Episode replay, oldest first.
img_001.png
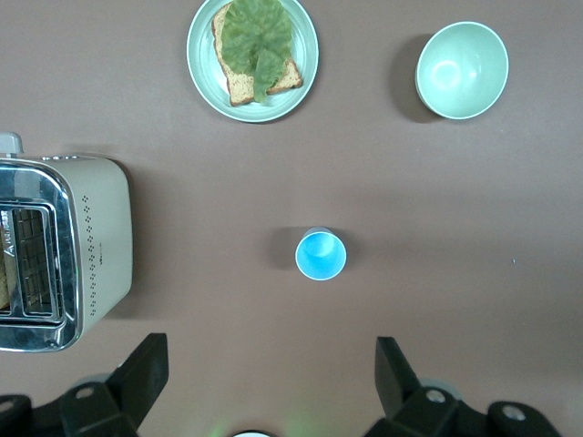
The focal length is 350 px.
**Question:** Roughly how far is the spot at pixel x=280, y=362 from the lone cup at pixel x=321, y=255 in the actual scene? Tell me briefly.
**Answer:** Somewhere around 9.1 inches.

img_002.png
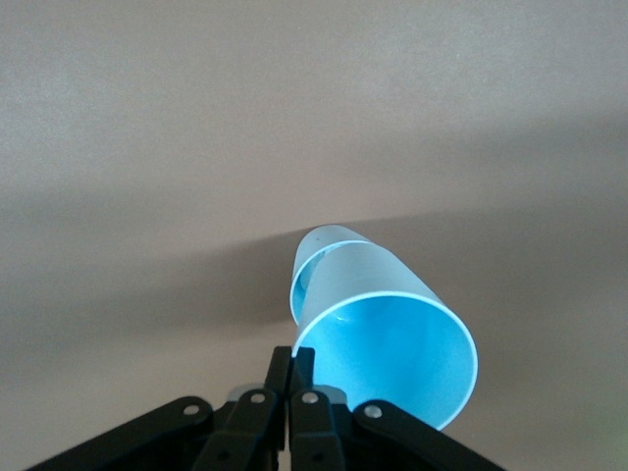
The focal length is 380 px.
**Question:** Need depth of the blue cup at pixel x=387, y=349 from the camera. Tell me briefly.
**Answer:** 8.5 inches, roughly.

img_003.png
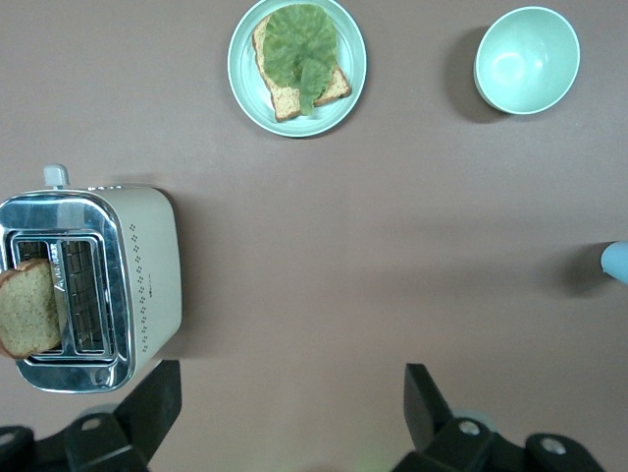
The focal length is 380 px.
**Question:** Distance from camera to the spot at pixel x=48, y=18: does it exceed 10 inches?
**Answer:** yep

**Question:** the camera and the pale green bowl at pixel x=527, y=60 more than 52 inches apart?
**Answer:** nope

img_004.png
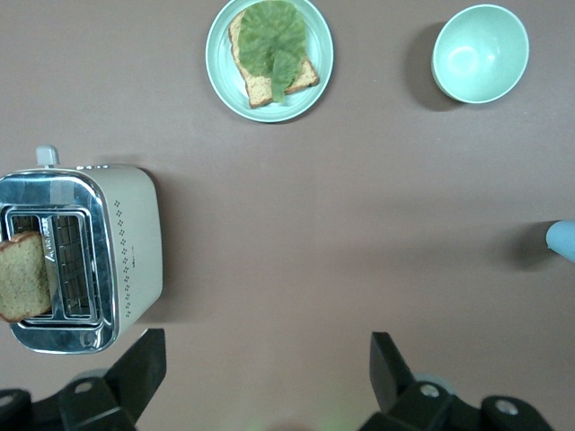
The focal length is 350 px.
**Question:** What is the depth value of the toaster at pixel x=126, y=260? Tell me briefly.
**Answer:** That's 19.1 inches.

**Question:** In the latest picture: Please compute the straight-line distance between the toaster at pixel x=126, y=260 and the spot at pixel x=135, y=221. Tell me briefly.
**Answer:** It comes to 2.4 inches.

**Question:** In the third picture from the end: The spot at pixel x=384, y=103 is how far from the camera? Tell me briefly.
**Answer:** That's 11.4 inches.

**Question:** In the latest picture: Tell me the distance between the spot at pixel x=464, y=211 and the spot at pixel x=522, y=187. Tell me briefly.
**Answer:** roughly 4.0 inches

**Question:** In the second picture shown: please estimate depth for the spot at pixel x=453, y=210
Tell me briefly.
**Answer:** About 12.6 inches.

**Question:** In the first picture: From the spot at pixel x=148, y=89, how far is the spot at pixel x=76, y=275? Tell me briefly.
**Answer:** About 12.1 inches, straight-line.

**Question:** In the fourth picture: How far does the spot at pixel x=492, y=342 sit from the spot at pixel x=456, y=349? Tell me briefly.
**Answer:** Straight line: 2.6 inches.

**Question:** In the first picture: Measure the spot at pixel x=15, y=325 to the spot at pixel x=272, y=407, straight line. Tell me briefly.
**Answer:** About 18.0 inches apart.

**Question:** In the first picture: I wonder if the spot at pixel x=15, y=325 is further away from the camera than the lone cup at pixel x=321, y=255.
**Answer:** nope

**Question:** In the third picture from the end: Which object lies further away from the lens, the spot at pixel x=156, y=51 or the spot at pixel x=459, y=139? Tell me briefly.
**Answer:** The farther one is the spot at pixel x=459, y=139.

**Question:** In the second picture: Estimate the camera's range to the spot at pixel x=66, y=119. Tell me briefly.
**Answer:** 10.5 inches.

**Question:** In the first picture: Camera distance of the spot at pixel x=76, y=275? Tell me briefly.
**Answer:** Its depth is about 17.4 inches.

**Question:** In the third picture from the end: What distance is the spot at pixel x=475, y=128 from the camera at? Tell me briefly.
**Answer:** It's about 11.9 inches away.

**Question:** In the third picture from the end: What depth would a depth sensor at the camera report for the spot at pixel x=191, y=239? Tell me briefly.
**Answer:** 11.9 inches, roughly.

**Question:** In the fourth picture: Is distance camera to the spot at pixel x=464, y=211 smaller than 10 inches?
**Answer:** nope

